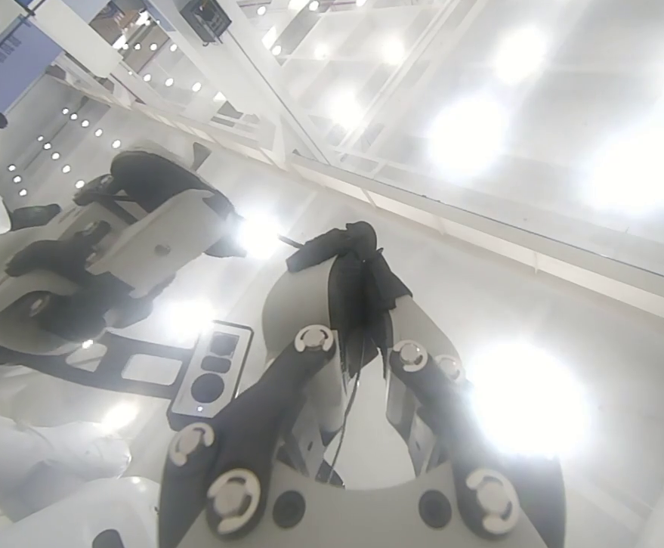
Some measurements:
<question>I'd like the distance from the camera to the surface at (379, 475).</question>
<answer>287 centimetres</answer>
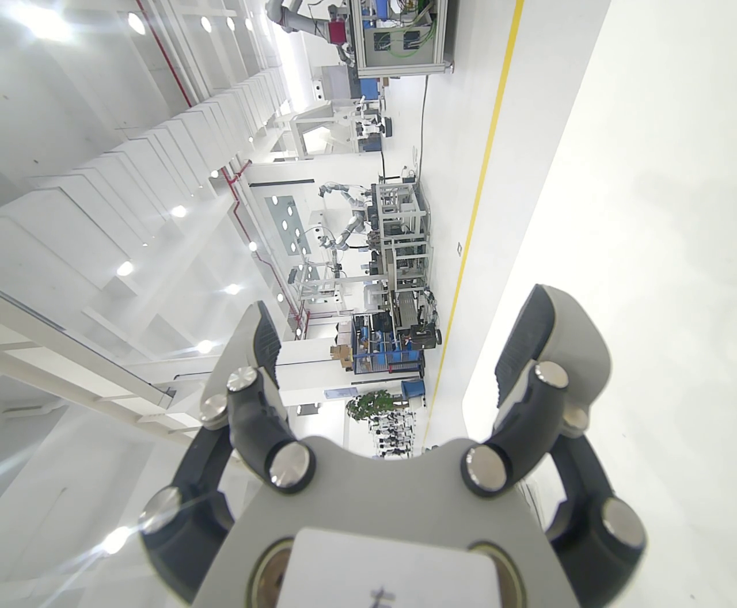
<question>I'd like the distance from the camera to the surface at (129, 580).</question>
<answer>345 centimetres</answer>
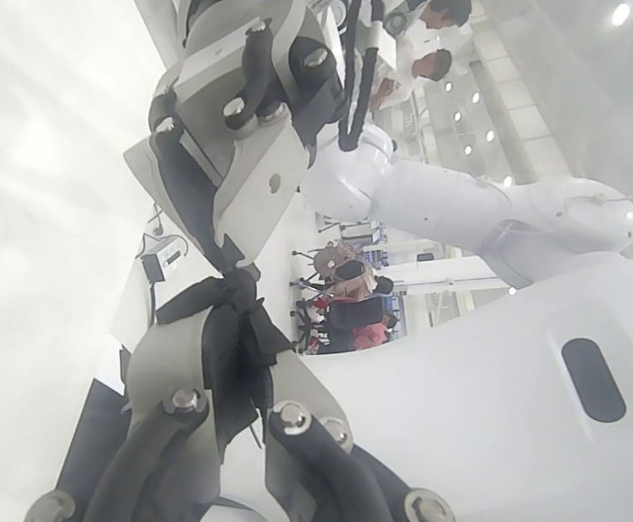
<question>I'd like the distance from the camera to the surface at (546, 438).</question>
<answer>32 centimetres</answer>
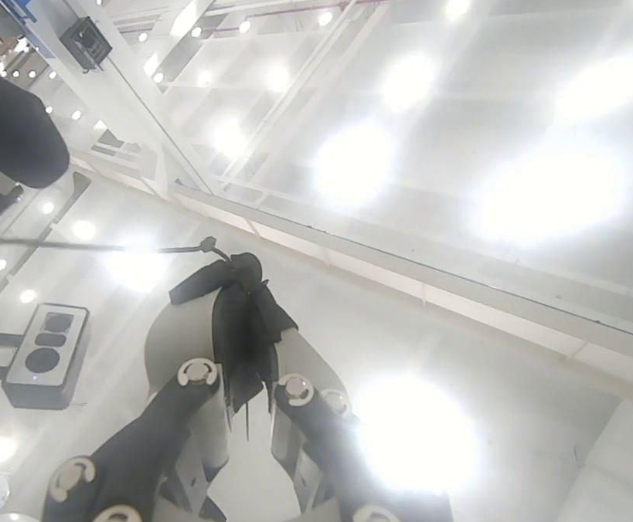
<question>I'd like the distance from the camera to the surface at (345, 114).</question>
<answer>430 centimetres</answer>
